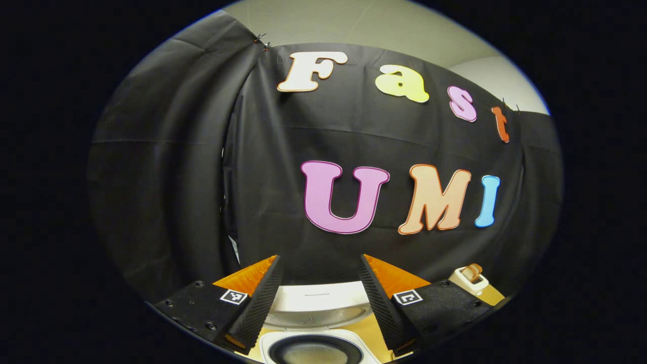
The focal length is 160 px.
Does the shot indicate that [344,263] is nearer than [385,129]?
No

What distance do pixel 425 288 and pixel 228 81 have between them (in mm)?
727

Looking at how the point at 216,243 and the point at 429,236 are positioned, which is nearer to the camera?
the point at 216,243

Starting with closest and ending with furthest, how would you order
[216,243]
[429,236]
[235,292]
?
[235,292] < [216,243] < [429,236]

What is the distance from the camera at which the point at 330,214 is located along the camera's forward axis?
1.773 feet

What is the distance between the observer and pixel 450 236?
47.9cm

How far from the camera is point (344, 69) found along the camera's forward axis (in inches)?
19.18

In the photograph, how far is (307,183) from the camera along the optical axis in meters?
0.55

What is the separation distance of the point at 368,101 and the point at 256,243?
2.314 ft

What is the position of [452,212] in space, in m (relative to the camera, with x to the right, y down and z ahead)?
(0.505, 0.119, 0.469)

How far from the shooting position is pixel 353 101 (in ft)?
1.62

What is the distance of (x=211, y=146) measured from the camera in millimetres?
414

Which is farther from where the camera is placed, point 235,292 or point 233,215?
point 233,215

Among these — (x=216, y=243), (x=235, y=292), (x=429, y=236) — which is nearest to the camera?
(x=235, y=292)

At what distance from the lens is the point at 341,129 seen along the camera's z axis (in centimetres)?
51.2

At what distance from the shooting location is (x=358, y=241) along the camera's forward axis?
1.749 feet

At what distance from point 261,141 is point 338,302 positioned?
720mm

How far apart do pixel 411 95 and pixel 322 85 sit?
348mm

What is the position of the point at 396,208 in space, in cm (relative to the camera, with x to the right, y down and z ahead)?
(24.9, 8.8, 50.3)

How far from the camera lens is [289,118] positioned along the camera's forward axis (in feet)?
1.77

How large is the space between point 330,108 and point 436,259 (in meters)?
0.81

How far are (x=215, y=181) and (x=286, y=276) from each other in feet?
1.60

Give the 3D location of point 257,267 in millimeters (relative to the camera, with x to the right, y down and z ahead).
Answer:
(-52, 74, 105)
